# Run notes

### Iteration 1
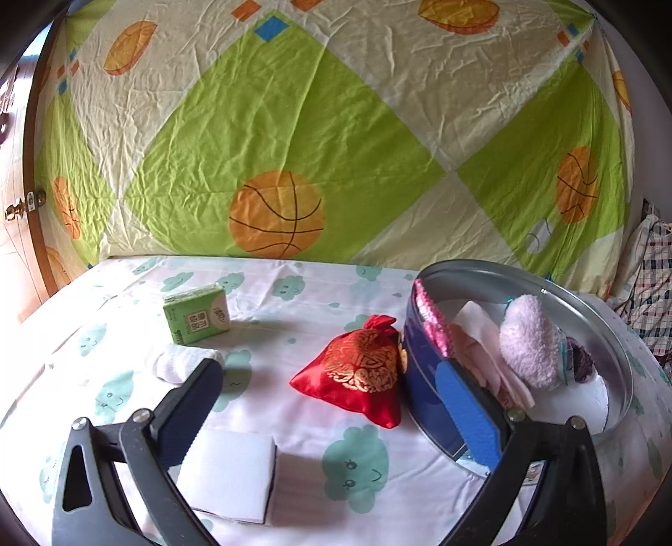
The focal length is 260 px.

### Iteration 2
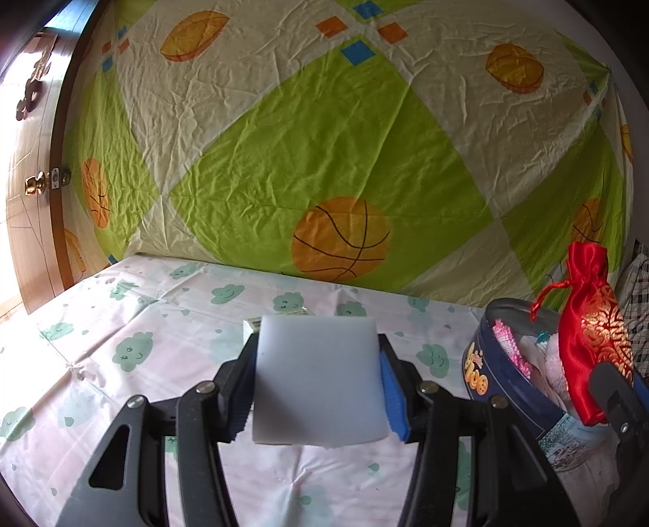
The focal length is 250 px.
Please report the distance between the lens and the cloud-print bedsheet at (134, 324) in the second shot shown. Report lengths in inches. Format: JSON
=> {"result_in": 9.8}
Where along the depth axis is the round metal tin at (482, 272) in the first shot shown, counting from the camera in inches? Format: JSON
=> {"result_in": 11.7}
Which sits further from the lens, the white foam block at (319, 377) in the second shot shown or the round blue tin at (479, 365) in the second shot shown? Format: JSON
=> {"result": "round blue tin"}
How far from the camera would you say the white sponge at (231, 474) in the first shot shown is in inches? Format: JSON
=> {"result_in": 4.3}
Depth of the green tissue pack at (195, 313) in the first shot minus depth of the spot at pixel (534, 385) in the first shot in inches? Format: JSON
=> {"result_in": 3.1}
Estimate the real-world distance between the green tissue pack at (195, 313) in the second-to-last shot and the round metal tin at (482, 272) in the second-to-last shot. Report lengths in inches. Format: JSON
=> {"result_in": 13.7}
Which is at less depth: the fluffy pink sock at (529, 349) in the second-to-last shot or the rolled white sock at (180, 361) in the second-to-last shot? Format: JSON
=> {"result": "fluffy pink sock"}
